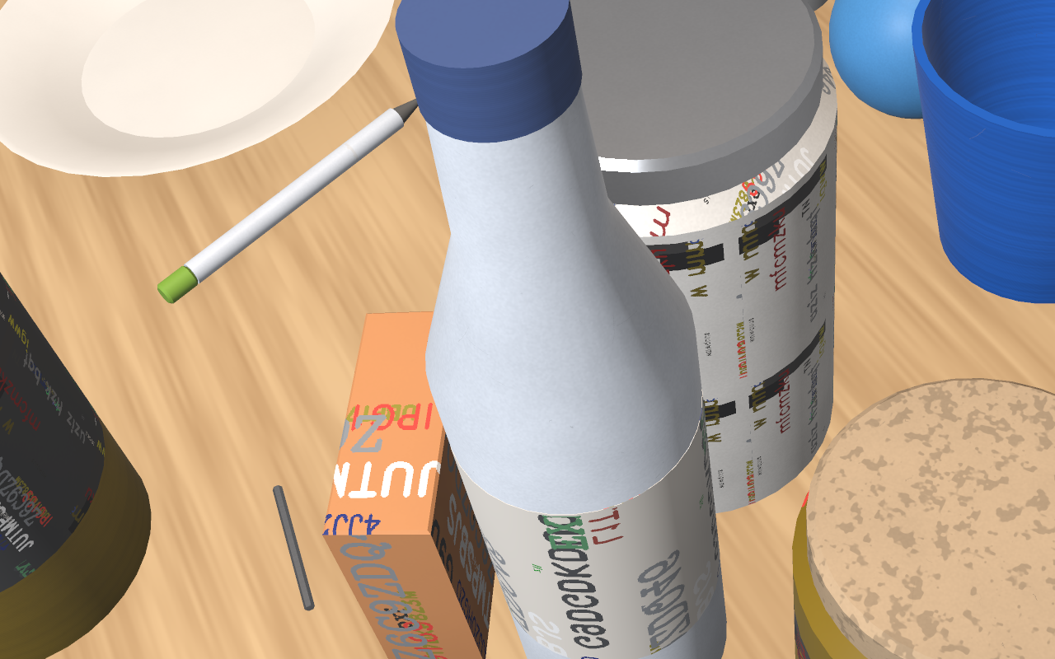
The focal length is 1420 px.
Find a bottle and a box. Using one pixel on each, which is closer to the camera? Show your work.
Bottle: at (560, 350), depth ≈ 28.0 cm
Box: at (406, 505), depth ≈ 36.5 cm
Compare the depths: 28.0 < 36.5
Answer: bottle
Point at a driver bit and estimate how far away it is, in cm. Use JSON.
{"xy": [293, 549], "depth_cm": 45.1}
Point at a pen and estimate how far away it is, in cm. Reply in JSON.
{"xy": [283, 203], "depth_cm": 54.2}
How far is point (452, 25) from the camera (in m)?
0.24
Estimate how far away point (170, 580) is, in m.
0.45
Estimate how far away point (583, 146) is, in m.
0.26
